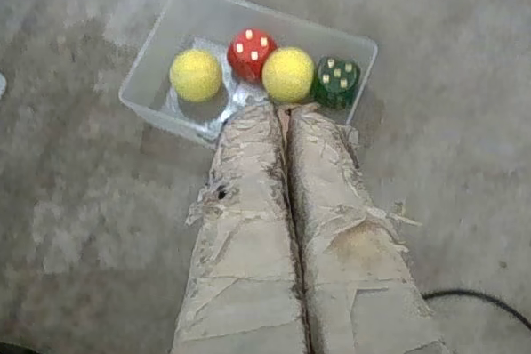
What's the minimum gripper opening that fits around the dark green die near <335, 74>? [centimetres] Format: JSON
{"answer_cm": 5.0}

